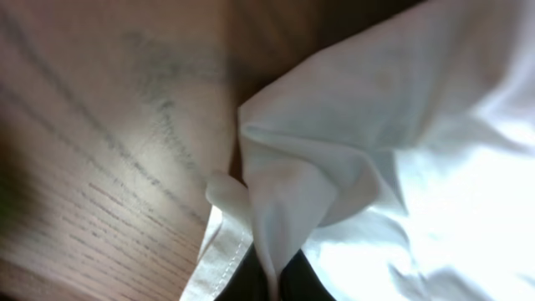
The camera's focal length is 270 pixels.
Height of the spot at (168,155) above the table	0.0 centimetres
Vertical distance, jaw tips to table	4.6 centimetres
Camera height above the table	11.9 centimetres
